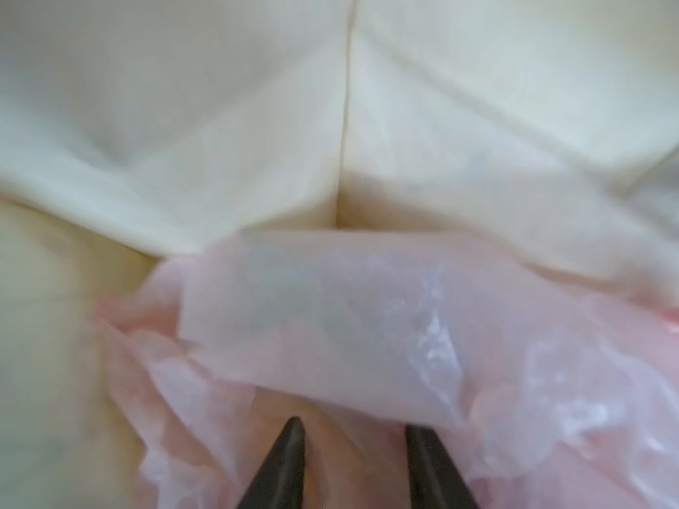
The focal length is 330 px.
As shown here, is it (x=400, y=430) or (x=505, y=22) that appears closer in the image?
(x=505, y=22)

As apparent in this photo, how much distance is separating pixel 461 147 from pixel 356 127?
0.099 feet

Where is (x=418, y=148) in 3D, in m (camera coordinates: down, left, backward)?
(-0.026, -0.021, -0.085)

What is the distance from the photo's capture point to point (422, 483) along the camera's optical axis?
0.239ft

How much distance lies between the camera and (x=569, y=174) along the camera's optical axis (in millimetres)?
68

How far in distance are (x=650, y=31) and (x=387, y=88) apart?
0.153ft

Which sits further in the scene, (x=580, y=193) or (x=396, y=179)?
(x=396, y=179)

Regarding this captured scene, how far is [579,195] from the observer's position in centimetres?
7.1

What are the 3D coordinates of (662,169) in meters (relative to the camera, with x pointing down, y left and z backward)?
(-0.015, -0.060, -0.058)

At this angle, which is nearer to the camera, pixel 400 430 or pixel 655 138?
pixel 655 138

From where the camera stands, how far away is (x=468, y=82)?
0.213 ft

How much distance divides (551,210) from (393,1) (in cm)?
5.7

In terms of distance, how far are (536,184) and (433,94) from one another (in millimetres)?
31

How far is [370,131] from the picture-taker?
3.57 inches

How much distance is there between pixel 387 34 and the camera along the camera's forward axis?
0.07 m

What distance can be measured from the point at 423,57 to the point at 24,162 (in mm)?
78

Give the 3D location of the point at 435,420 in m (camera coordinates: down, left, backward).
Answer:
(0.042, -0.027, -0.089)

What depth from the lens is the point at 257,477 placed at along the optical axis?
7.1 centimetres

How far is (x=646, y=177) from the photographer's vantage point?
6.0 centimetres

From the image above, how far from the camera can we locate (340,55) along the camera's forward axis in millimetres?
73
